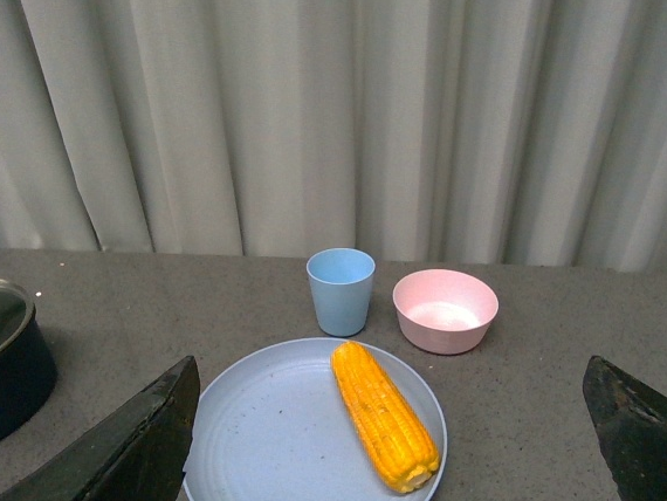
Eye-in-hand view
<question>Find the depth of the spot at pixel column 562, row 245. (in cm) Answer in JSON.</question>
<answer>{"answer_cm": 66.9}</answer>
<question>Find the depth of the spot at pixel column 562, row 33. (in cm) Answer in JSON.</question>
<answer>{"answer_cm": 56.6}</answer>
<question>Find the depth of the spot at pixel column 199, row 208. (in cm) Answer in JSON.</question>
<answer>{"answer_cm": 67.8}</answer>
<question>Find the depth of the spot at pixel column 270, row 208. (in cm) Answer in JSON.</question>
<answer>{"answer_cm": 68.1}</answer>
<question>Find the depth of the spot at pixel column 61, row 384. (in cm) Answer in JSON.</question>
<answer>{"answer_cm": 49.5}</answer>
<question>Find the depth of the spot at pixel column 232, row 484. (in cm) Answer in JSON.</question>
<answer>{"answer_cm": 37.9}</answer>
